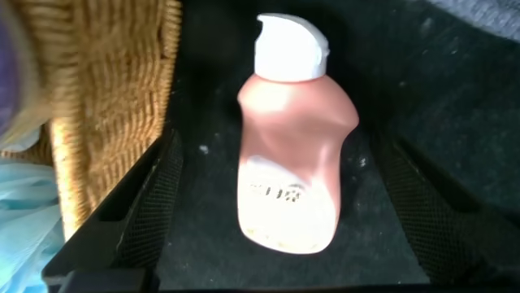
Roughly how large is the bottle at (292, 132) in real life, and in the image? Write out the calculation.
Real span ~ 9.7 cm
Edges: (269, 248), (315, 27)
Span in the image = sqrt((315 - 269)**2 + (248 - 27)**2) = 226 px
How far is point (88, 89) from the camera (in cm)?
9.2
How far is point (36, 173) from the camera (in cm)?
16.2
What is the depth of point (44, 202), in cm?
15.7
